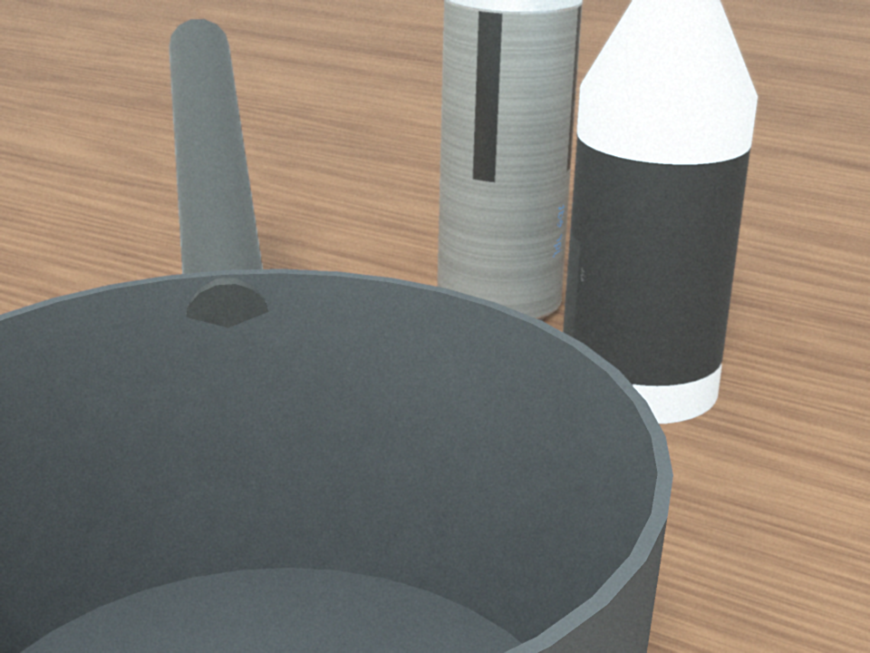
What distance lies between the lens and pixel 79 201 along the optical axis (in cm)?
64.9

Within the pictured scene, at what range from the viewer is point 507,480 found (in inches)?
12.89

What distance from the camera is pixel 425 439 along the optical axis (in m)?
0.341

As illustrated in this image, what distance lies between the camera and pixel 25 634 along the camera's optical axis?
0.332 meters

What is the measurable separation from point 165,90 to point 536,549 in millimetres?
598

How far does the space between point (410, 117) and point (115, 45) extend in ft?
0.928

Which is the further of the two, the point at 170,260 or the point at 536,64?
the point at 170,260

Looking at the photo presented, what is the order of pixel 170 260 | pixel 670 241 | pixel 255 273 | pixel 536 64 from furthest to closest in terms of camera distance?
pixel 170 260
pixel 536 64
pixel 670 241
pixel 255 273

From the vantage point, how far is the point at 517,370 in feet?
1.031

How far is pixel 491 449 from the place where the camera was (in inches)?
12.93

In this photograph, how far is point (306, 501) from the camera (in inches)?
14.10

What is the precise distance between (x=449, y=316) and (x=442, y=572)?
77mm

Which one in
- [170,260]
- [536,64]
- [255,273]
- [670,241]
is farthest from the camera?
[170,260]

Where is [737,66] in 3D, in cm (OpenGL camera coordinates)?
(9.9, 8.5, -41.7)

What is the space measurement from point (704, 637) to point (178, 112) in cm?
22.9

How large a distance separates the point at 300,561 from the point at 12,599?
0.081 metres

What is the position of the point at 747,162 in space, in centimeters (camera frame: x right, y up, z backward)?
(10.6, 5.5, -43.2)

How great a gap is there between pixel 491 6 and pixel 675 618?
0.232 metres

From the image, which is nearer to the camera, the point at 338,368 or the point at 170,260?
the point at 338,368

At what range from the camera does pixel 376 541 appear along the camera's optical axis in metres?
0.360

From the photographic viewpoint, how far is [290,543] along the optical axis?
0.364m

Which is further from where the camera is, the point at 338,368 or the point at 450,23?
the point at 450,23

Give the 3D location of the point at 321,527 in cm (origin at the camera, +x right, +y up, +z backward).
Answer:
(-3.2, -5.7, -36.1)
